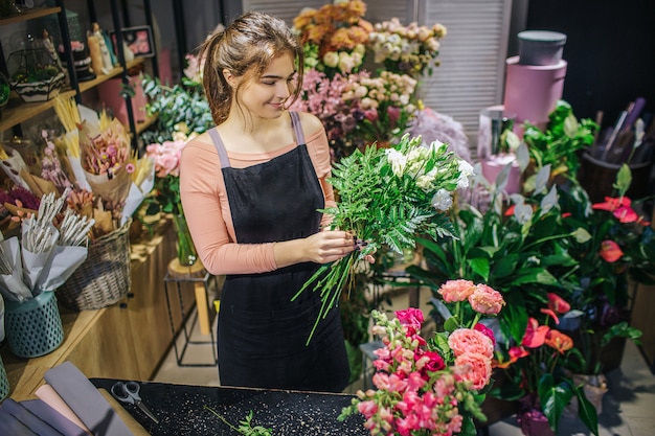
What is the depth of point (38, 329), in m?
1.90
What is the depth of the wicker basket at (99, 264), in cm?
222.5
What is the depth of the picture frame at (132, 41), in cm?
315.8
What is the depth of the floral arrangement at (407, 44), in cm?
285.7
